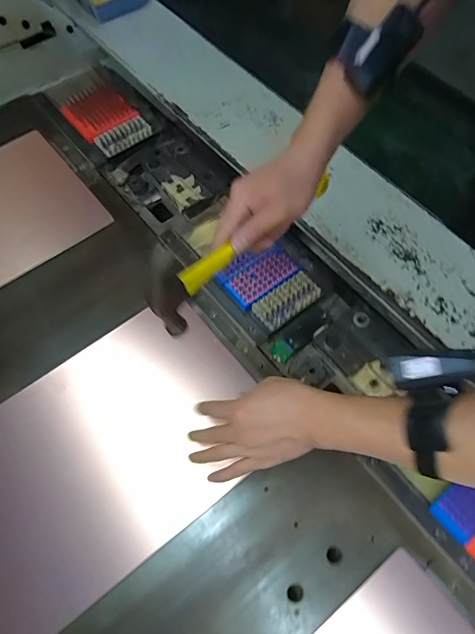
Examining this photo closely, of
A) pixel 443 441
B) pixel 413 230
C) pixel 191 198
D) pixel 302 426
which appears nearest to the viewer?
pixel 443 441

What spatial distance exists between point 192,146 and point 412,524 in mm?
753

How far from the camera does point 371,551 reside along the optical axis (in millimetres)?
399

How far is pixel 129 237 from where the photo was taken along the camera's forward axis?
704 millimetres

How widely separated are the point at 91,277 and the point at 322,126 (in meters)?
0.429

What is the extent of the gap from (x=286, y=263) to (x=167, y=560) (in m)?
0.435

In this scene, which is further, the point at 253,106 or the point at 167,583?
the point at 253,106

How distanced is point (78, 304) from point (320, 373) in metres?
0.389

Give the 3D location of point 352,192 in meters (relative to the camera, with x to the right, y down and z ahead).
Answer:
(0.195, -0.196, 0.646)

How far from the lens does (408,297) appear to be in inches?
20.13

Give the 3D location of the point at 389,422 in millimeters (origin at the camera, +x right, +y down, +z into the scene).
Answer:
(132, 92, 307)

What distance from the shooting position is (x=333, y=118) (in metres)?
0.409

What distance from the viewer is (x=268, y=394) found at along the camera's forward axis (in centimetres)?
40.0

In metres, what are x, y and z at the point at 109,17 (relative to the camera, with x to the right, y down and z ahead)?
(-0.241, -0.582, 0.915)

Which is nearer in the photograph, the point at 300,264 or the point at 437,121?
the point at 300,264

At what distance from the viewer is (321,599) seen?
0.383 meters

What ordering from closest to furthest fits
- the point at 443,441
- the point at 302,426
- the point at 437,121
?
the point at 443,441, the point at 302,426, the point at 437,121

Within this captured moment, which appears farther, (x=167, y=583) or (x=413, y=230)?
(x=413, y=230)

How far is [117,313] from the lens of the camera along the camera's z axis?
2.018 ft

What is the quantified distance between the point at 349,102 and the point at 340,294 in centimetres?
27.3

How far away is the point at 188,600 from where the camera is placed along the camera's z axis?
1.330 ft

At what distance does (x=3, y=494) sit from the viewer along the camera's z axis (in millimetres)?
518

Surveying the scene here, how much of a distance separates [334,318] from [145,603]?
44.6 centimetres
